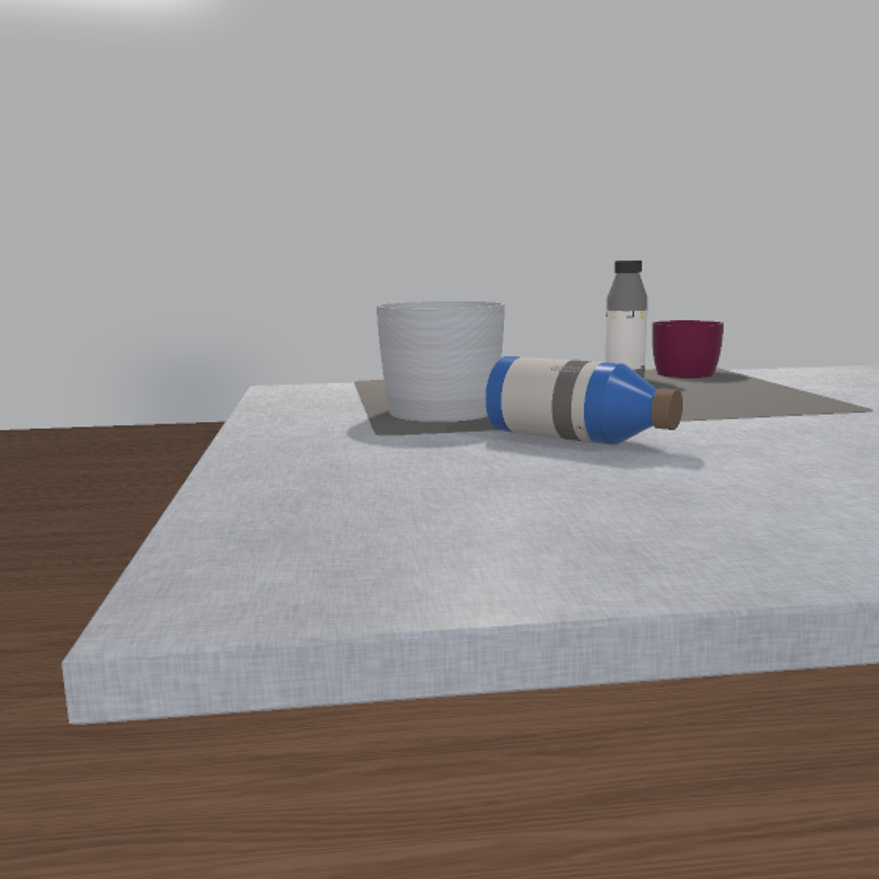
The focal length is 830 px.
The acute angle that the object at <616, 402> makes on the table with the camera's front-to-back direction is 54 deg.
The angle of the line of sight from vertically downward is 77 deg.
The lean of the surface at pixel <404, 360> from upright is 5 deg.
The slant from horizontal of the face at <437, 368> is 85 deg.
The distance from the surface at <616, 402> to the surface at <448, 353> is 6.8 inches.
